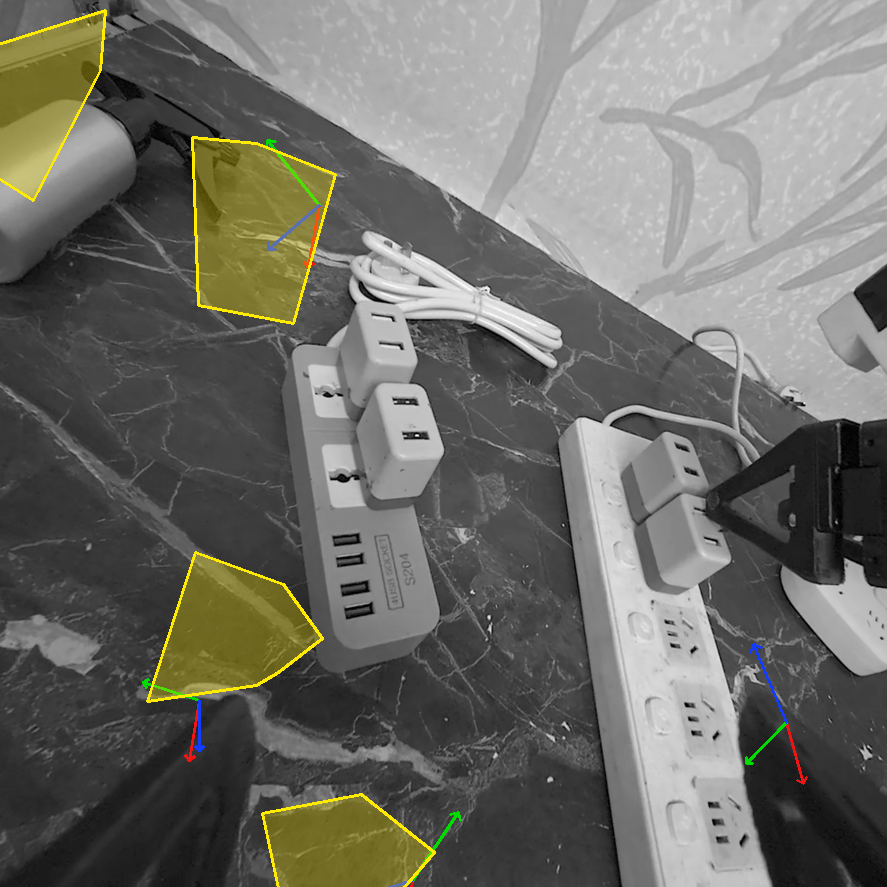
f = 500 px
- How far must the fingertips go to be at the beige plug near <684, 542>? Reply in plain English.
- The gap is 217 millimeters.
